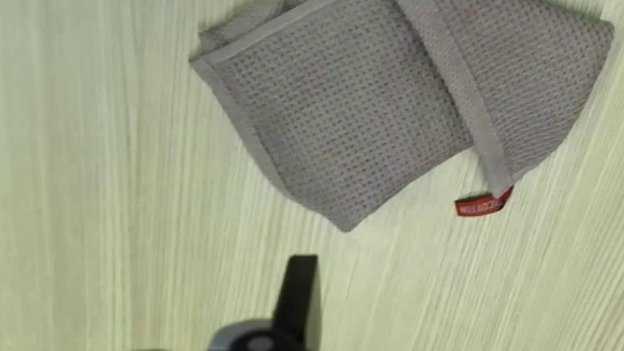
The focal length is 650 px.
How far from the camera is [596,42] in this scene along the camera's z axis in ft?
1.218

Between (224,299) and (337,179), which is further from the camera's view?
(224,299)

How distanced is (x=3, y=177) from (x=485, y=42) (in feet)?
1.022

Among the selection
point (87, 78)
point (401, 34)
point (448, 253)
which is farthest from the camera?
point (448, 253)

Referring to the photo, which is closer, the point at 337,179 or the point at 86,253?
the point at 337,179

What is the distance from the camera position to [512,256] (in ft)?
1.487

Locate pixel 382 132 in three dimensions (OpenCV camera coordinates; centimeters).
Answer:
(4.2, -2.5, 38.4)

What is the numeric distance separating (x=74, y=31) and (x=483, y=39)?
0.768ft

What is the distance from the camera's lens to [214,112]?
0.413 m

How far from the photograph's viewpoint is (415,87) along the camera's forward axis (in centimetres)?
37.7

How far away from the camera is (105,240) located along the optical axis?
1.491 feet

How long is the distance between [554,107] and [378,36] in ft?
0.385

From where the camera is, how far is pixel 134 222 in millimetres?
448

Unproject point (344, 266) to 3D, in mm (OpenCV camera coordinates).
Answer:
(23, 65, 459)

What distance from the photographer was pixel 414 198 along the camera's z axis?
43.4cm

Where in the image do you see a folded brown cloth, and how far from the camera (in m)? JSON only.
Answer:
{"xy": [402, 60], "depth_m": 0.372}

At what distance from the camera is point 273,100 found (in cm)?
39.3

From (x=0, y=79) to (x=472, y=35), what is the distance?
27.7 cm
